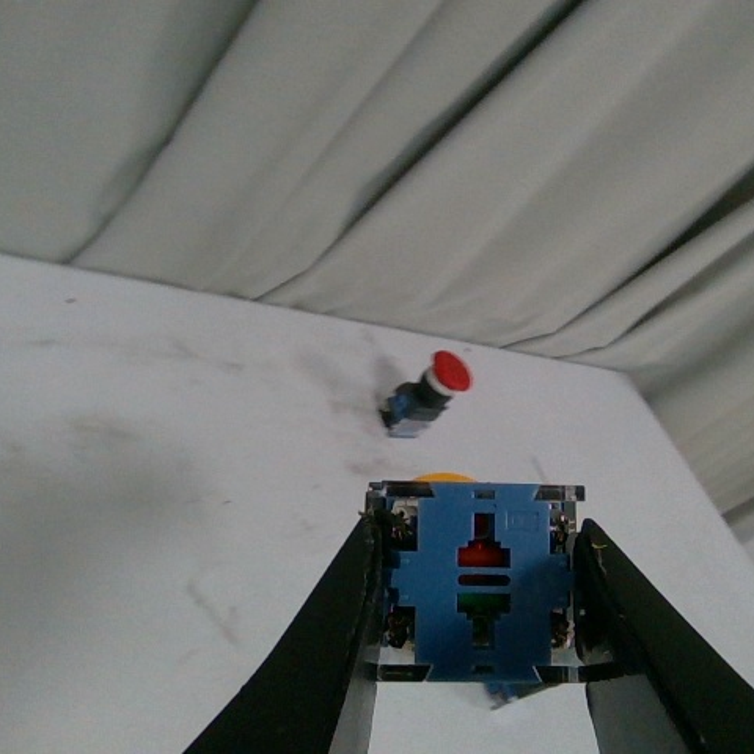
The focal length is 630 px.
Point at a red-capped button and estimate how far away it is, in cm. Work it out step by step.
Location: (453, 373)
Edges: (433, 355), (467, 389)
Apparent size = √((467 − 433)² + (389 − 355)²) = 48 px
Actual size ≈ 3.7 cm
Distance from the camera = focal length × actual size / apparent size = 630 × 3.7 / 48 = 48.6 cm
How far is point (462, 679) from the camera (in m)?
0.091
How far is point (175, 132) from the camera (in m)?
0.319
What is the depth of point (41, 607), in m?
0.271
